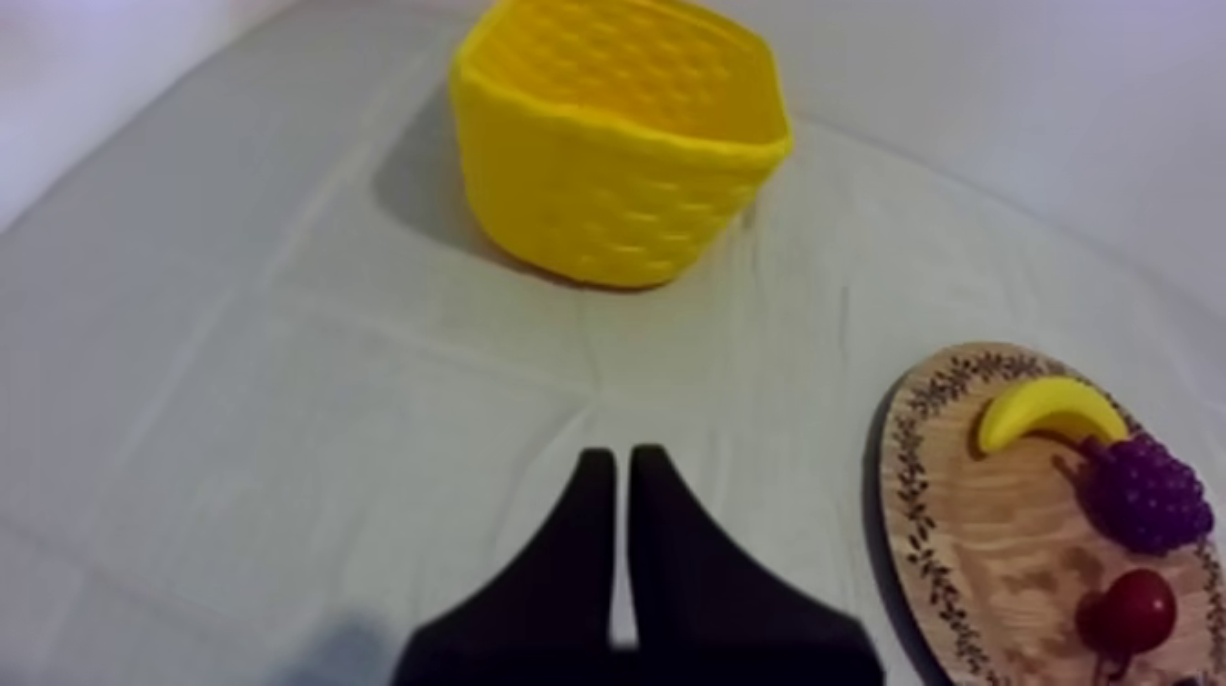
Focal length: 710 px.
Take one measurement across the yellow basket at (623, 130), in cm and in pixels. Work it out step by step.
Real size ≈ 18.1 cm
Edges: (460, 143), (790, 143)
Size in the image = 790 − 460 = 330 px
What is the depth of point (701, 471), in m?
0.355
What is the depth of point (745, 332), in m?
0.439
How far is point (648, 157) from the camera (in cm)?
34.3
